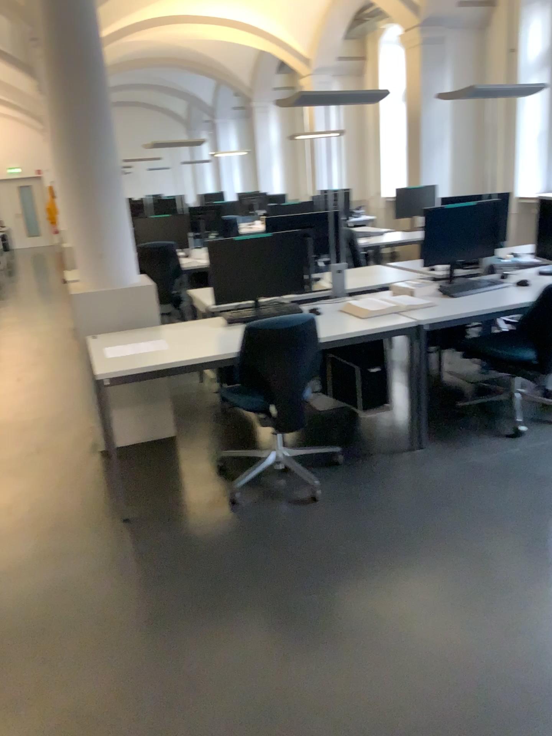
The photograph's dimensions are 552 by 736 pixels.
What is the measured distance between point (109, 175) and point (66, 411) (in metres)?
1.72

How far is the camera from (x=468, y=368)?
4.09 m

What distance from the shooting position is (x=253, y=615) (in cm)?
218

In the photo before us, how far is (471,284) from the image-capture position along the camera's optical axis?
3791 mm

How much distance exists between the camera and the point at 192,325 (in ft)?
10.9

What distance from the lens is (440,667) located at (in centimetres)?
190

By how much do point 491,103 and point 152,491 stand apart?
10.7 ft

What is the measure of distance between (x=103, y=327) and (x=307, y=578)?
1871mm

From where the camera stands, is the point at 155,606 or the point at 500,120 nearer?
the point at 155,606

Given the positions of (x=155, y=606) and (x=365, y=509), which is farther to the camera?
(x=365, y=509)

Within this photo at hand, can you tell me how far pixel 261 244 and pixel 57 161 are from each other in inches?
47.4

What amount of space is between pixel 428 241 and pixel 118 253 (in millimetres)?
1921

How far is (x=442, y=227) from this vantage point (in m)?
3.88

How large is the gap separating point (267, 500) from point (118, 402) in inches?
49.7

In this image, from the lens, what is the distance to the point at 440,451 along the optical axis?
333cm

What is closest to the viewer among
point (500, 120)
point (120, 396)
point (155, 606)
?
point (155, 606)

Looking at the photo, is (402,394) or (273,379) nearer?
(273,379)

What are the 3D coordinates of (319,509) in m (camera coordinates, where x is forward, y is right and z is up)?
(2.85, 0.21, -0.69)

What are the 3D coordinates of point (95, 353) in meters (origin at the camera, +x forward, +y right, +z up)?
(2.97, -0.87, 0.03)

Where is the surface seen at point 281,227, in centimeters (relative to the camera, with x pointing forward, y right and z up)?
(411, 5, 89)

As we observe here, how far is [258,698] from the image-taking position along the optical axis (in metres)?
1.83

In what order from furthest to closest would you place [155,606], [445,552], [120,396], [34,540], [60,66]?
1. [120,396]
2. [60,66]
3. [34,540]
4. [445,552]
5. [155,606]

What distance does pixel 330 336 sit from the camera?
308 centimetres
